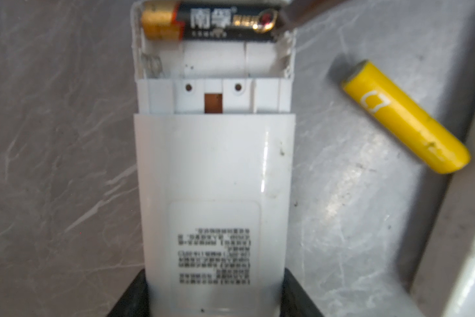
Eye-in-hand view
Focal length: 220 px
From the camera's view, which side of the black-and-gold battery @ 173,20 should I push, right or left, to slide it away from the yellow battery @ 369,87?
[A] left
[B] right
B
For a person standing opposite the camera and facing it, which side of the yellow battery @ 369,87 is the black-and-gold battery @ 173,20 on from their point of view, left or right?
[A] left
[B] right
B
